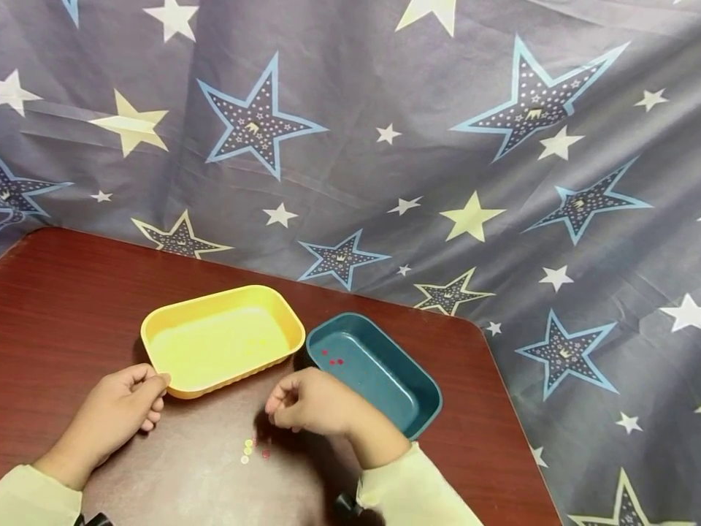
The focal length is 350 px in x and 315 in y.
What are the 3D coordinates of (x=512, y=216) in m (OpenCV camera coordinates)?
(0.276, -0.089, 0.639)

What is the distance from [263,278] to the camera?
774mm

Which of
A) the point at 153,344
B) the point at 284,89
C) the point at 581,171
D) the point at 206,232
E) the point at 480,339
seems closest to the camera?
the point at 284,89

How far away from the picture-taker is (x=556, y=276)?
2.532ft

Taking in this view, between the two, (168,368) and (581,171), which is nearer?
(168,368)

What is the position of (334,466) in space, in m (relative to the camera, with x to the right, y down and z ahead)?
(-0.027, 0.372, 0.582)

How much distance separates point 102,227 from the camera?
0.66 metres

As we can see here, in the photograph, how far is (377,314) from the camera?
80.2 cm

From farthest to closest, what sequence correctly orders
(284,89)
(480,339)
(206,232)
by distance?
(480,339) > (206,232) > (284,89)

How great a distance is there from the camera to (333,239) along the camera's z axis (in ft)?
2.32

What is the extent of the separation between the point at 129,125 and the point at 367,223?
43.1 centimetres

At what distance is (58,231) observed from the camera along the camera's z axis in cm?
64.0

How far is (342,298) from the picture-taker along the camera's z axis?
811 millimetres

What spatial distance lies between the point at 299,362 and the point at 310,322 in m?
0.12

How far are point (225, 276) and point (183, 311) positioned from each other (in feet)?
0.67

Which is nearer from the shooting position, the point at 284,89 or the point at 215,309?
the point at 284,89

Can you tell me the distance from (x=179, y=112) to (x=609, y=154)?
65.9cm

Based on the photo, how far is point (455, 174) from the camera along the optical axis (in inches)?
22.65

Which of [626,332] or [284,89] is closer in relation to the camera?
[284,89]

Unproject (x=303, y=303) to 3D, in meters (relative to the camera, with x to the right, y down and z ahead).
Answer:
(-0.104, 0.099, 0.777)

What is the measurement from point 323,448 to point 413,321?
0.38m

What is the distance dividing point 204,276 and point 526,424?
0.72m

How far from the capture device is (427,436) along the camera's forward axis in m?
0.61
